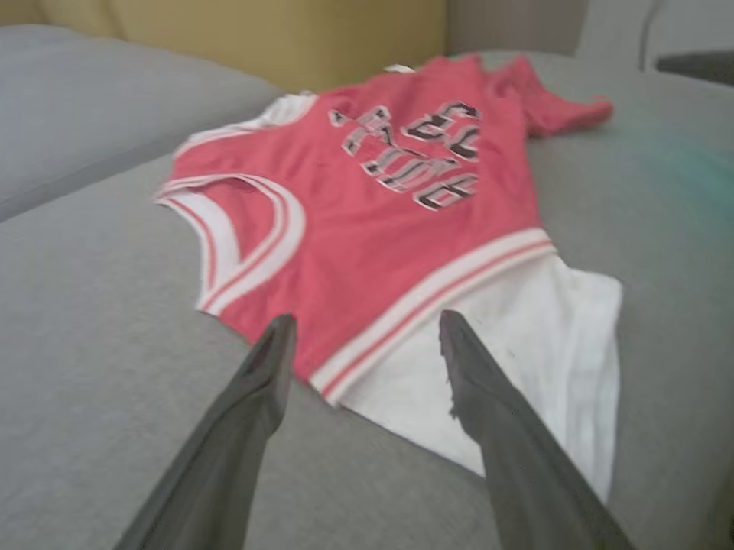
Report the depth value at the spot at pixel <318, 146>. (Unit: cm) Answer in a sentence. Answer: The spot at pixel <318, 146> has a depth from the camera of 31.9 cm.
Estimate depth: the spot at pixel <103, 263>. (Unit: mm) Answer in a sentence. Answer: From where the picture was taken, the spot at pixel <103, 263> is about 235 mm away.
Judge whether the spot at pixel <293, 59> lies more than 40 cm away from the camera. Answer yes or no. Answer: yes
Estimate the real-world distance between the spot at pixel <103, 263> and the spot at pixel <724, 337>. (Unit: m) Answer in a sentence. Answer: The Euclidean distance from the spot at pixel <103, 263> to the spot at pixel <724, 337> measures 0.373 m.
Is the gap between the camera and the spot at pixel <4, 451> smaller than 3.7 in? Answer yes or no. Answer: no
